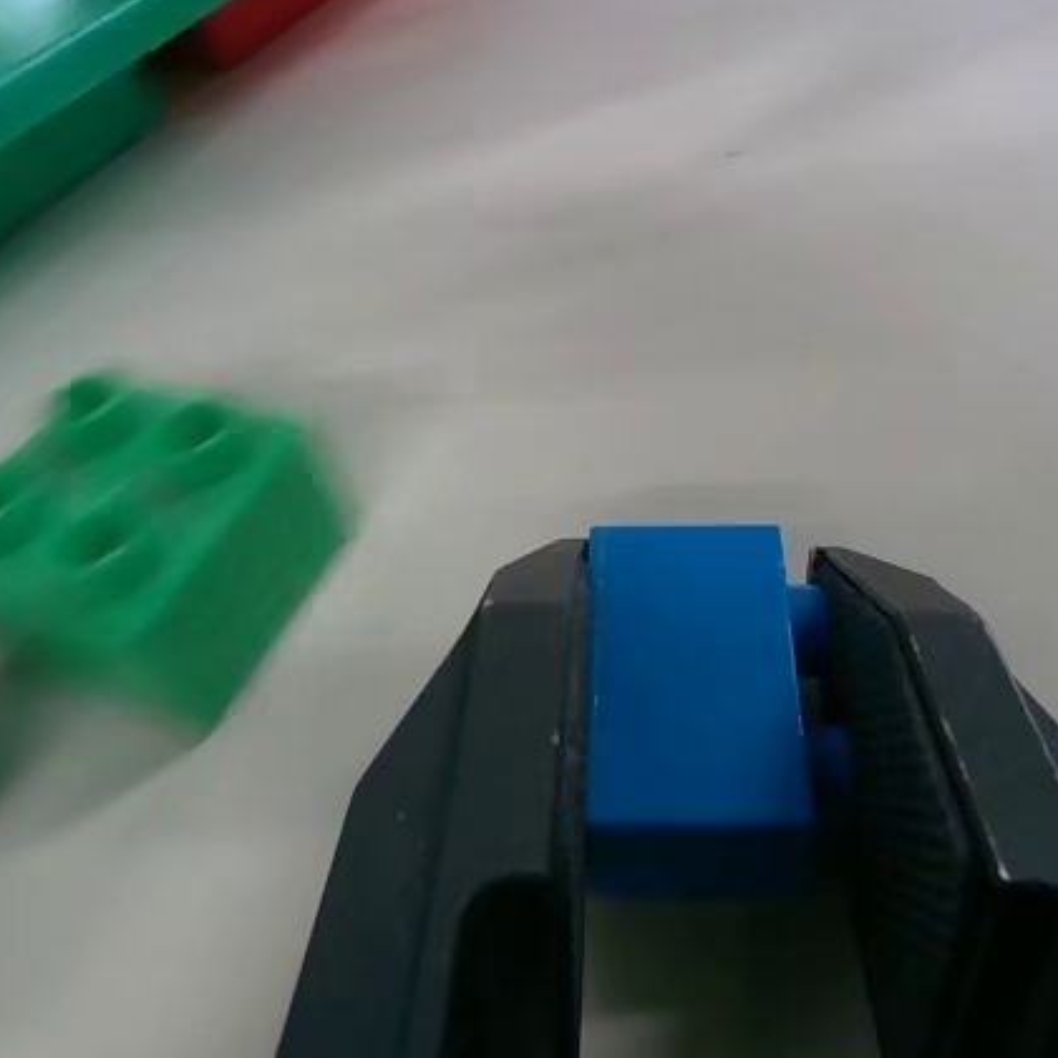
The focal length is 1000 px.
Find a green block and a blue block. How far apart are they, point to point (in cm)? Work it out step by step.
Green block: pixel (149, 540), depth ≈ 10.8 cm
Blue block: pixel (699, 804), depth ≈ 7.7 cm
Gap in the image plane ≈ 6.1 cm
Depth gap = 10.8 − 7.7 = 3.1 cm
Straight-line distance = √(gap in the image plane² + depth gap²) = √(6.1² + 3.1²) = 6.8 cm
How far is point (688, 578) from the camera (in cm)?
9.4
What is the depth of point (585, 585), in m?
0.090
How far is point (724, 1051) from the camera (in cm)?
8.2
